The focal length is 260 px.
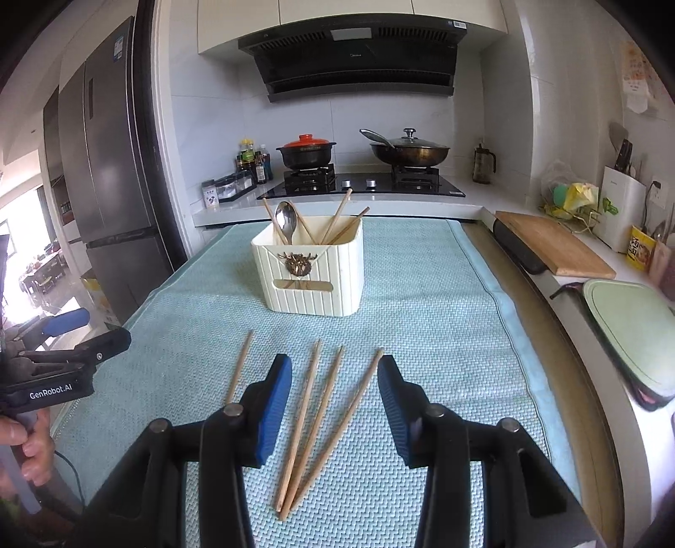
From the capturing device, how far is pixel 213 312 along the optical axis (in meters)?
0.453

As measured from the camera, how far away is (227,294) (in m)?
0.496

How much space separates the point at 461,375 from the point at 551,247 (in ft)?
1.207

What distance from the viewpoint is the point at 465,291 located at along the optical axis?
1.455ft

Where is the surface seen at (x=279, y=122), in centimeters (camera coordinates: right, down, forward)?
(-28.3, -88.7, 112.8)

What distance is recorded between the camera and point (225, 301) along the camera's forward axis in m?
0.473

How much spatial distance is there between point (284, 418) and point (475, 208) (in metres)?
0.771

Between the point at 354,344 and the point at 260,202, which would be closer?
the point at 354,344

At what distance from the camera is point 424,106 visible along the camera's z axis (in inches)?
38.44

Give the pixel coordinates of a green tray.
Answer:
[633,320]

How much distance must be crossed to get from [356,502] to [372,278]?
0.397 metres

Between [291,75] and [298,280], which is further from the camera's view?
[291,75]

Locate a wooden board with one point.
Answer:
[553,244]

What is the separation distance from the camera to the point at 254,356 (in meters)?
0.358

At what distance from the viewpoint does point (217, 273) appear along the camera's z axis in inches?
22.74

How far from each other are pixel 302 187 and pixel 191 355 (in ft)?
2.671

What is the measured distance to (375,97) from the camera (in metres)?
0.995

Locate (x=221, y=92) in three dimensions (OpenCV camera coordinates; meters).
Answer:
(-0.535, -0.956, 0.878)

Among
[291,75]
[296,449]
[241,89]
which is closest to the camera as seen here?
[296,449]
